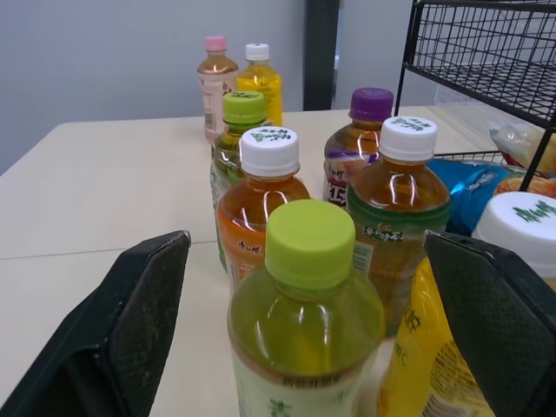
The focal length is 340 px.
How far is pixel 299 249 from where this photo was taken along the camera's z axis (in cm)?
10.3

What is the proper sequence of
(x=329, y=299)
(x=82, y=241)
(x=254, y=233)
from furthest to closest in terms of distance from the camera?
(x=82, y=241) > (x=254, y=233) > (x=329, y=299)

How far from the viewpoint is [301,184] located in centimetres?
18.9

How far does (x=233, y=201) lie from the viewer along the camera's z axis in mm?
187

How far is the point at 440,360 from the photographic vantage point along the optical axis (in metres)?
0.13

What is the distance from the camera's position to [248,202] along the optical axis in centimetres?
18.2

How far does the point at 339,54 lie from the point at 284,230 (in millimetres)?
795

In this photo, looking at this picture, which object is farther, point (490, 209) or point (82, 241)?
point (82, 241)

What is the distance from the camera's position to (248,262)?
0.611ft

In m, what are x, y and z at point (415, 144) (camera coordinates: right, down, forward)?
(0.072, -0.034, 0.180)

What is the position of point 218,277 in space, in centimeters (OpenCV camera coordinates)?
(-5.4, 6.2, 30.7)

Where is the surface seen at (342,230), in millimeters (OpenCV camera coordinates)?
(20, 7, 110)

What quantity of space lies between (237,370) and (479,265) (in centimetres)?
10.1

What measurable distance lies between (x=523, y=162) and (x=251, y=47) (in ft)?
1.07

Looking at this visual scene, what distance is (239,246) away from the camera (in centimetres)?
18.5

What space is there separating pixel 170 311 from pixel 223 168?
6.72 inches

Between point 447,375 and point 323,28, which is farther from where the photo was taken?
point 323,28

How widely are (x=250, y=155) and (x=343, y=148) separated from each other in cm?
10.6

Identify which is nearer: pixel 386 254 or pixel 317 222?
pixel 317 222

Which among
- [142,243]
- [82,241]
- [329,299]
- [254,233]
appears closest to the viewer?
[142,243]

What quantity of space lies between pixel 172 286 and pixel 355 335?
0.07 meters

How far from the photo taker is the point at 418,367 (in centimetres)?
14.7

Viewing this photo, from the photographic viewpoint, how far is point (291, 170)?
0.573ft
